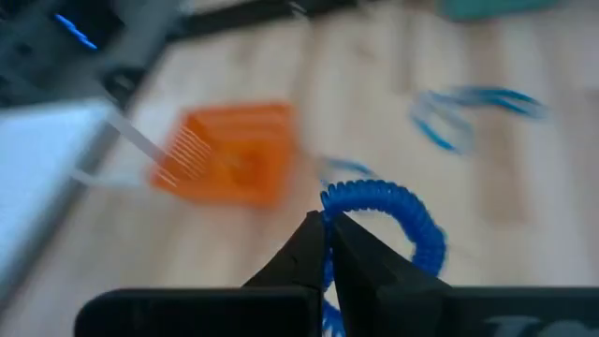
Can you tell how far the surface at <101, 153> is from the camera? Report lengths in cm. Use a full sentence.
In camera coordinates, the surface at <101, 153> has a depth of 50.3 centimetres.
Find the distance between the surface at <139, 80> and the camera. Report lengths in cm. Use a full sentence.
The estimated depth of the surface at <139, 80> from the camera is 59.2 centimetres.
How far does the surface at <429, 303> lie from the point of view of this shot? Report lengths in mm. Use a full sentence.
The camera is separated from the surface at <429, 303> by 40 millimetres.
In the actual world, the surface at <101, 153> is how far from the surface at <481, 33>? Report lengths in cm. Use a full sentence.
The 3D distance between the surface at <101, 153> and the surface at <481, 33> comes to 58.8 centimetres.
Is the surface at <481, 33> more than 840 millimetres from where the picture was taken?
no
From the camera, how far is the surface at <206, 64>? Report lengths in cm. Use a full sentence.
The z-distance from the camera to the surface at <206, 64> is 54.9 centimetres.
